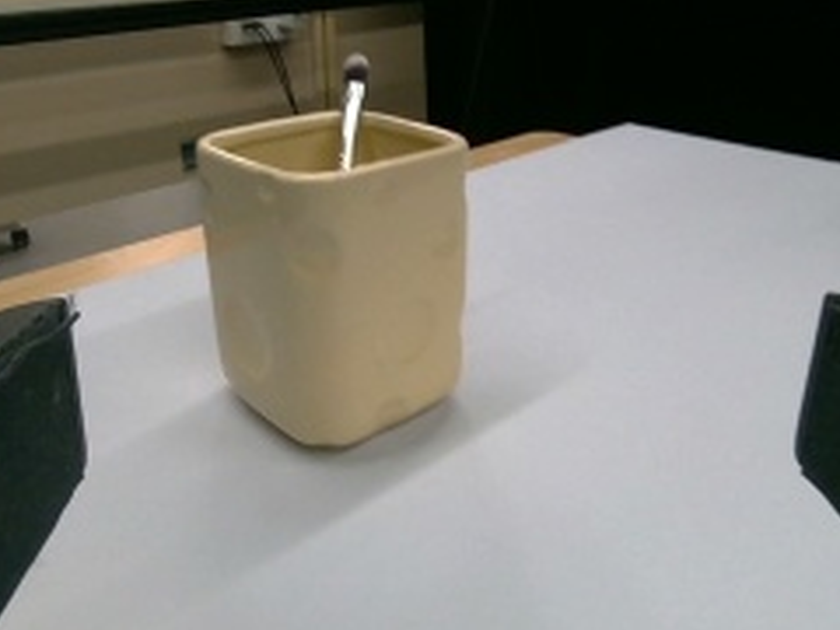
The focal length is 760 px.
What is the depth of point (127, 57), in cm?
145.0
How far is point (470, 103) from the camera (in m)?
1.606
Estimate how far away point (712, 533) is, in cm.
24.2
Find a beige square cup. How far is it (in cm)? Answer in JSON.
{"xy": [334, 243], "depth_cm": 24.5}
